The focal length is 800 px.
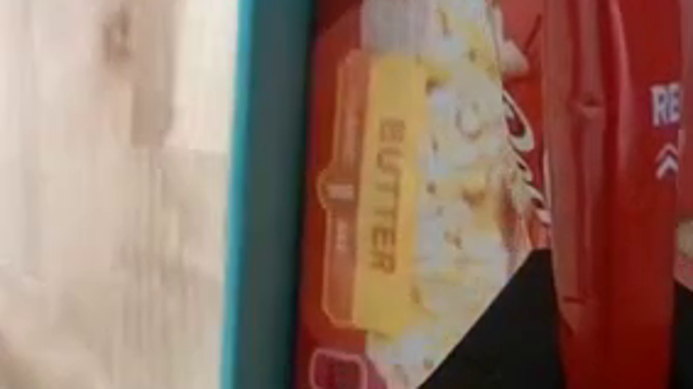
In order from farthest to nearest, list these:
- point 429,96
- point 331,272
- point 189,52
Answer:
1. point 189,52
2. point 331,272
3. point 429,96

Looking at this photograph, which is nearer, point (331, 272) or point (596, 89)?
point (596, 89)

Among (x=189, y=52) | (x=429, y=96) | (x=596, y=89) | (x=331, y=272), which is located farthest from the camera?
(x=189, y=52)

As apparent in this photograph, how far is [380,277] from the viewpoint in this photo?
0.185 m

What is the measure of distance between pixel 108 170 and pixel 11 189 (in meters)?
0.030

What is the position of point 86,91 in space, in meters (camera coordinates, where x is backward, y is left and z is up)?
(-0.251, 0.074, 0.031)

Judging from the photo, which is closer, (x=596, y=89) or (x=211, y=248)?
(x=596, y=89)

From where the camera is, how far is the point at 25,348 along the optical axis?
0.889 feet

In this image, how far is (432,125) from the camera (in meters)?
0.171

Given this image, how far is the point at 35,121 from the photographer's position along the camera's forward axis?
0.255 meters

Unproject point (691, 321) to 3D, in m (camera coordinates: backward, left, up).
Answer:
(-0.074, -0.034, -0.013)

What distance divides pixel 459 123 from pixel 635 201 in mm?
104

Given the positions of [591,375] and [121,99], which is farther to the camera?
[121,99]

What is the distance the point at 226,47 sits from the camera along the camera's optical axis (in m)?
0.242

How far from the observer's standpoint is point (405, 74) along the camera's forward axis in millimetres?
171

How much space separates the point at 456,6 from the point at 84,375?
17.6cm

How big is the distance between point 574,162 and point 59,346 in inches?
9.16

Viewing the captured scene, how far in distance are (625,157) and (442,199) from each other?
0.357ft

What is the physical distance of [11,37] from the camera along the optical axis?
0.251 m

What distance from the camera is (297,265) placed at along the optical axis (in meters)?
0.194

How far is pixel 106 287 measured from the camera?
263 millimetres

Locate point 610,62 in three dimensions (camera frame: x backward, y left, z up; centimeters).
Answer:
(-6.5, -2.3, 1.1)

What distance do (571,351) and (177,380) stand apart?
21.4 cm
